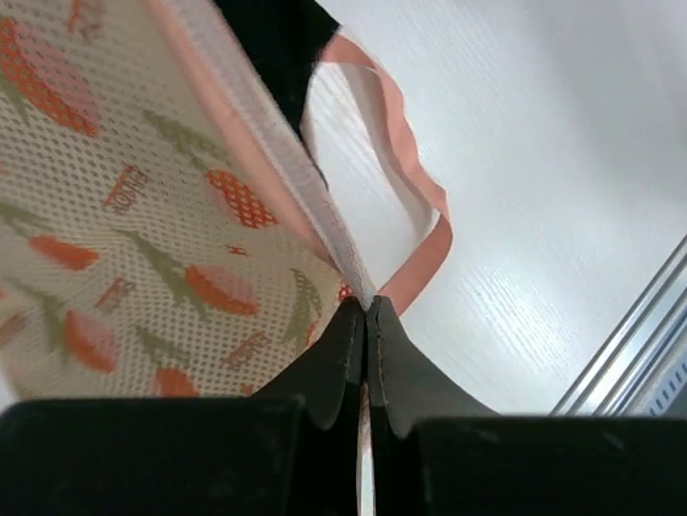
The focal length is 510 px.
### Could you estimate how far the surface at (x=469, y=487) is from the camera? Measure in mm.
Around 31 mm.

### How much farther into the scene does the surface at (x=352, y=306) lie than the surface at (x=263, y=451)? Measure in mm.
Around 99 mm.

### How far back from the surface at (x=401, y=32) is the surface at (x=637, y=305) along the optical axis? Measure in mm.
Around 156 mm.

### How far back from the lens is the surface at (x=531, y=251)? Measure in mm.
Around 365 mm.

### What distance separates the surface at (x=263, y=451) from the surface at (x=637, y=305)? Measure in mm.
Around 481 mm.

